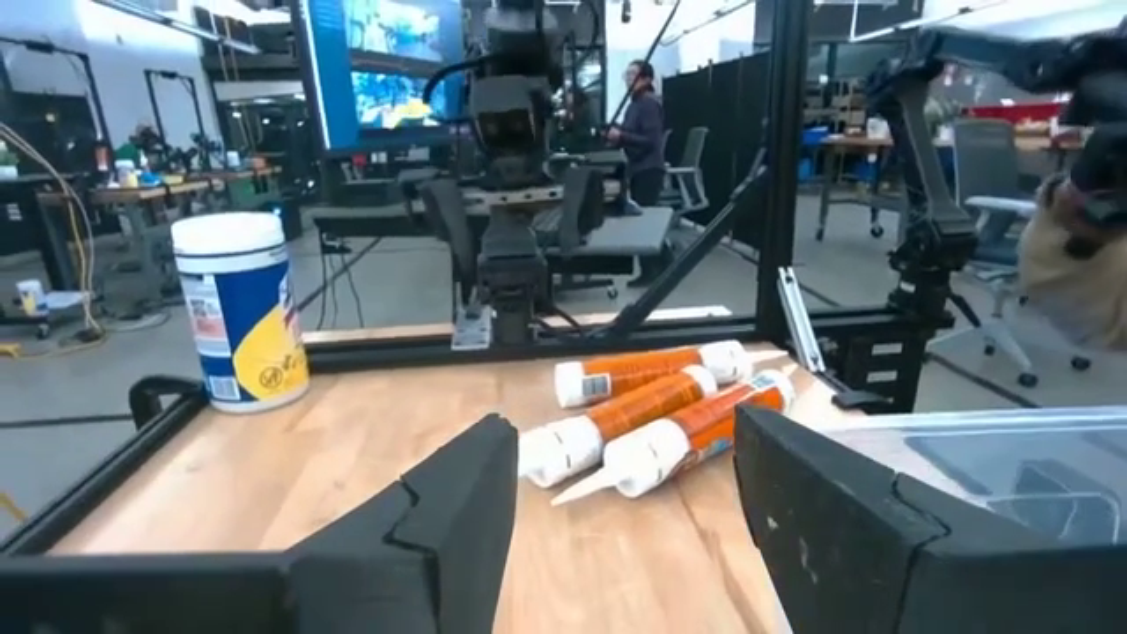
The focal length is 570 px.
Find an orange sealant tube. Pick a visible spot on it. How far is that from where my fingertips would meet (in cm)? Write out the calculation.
Where the fingertips would meet: pixel (621, 422), depth ≈ 11.0 cm
Orange sealant tube: pixel (682, 439), depth ≈ 47.9 cm
Ahead = object depth − fingertip depth = 47.9 − 11.0 = 36.9 cm
Right of the fingertips ≈ 8.6 cm
Down from the fingertips ≈ 7.9 cm
Total distance = √(ahead² + right² + down²) = √(36.9² + 8.6² + 7.9²) = 38.7 cm
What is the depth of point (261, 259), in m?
0.603
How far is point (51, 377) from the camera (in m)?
2.909
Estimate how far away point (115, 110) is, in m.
4.540
